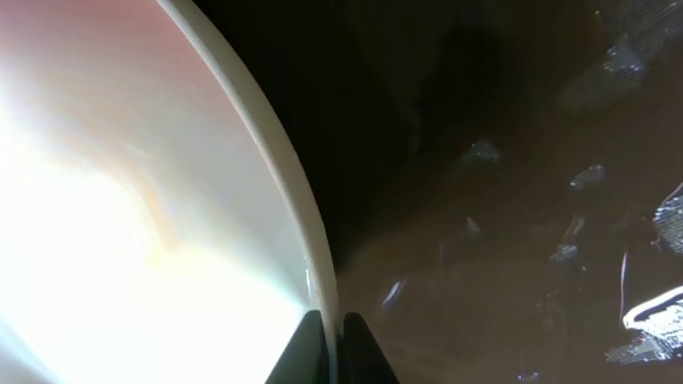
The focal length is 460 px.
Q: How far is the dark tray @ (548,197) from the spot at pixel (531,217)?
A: 0.5 cm
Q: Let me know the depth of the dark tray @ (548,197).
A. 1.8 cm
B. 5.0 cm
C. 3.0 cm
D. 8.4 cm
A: D.
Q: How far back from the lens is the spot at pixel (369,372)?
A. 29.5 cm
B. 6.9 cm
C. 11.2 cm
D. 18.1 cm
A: B.
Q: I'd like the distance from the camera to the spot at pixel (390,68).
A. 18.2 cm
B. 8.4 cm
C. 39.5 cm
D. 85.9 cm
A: B.
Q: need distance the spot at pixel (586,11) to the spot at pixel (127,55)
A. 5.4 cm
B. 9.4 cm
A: B.
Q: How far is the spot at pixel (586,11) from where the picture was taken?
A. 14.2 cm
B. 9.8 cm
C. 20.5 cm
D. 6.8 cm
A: D.
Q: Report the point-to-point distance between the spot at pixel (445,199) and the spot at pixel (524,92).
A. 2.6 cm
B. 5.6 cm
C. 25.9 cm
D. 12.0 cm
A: A.
